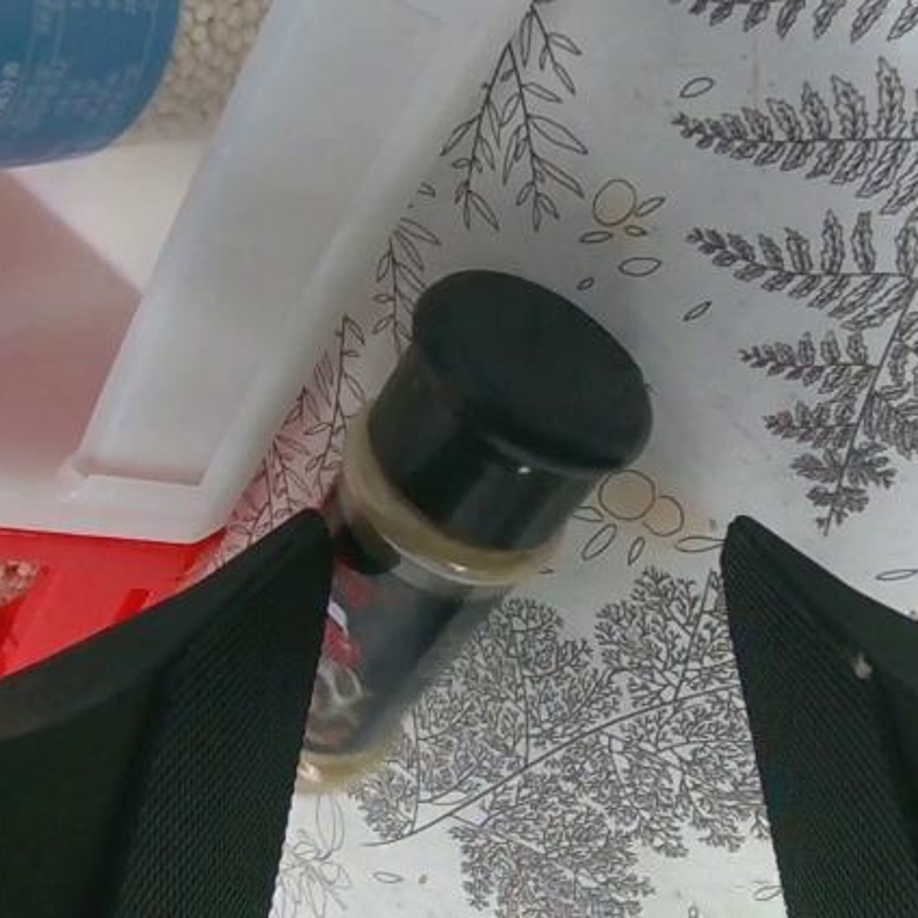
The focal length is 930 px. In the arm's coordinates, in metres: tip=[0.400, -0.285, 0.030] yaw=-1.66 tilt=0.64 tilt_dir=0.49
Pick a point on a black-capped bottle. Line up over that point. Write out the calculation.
Black-capped bottle: at (509, 414)
Spot straight below the gripper: (530, 525)
Offset right in the image ≈ 0.002 m
Offset up in the image ≈ 0.023 m
Image right, in the arm's axes = (cos(yaw), sin(yaw)) = (cos(-1.66), sin(-1.66)) = (-0.089, -0.996)
Image up, in the arm's axes = (-sin(yaw), cos(yaw)) = (0.996, -0.089)
Move = offset right · image right + offset up · image up = 0.002 · (-0.089, -0.996) + 0.023 · (0.996, -0.089) = (0.023, -0.004) m
Target = tip + move = (0.400, -0.285) + (0.023, -0.004) = (0.423, -0.289) m
Length of the move = √(0.023² + (-0.004)²) = 0.023 m
Lined up before moving (within 0.02 m)? 0.023 ≥ 0.02, so no
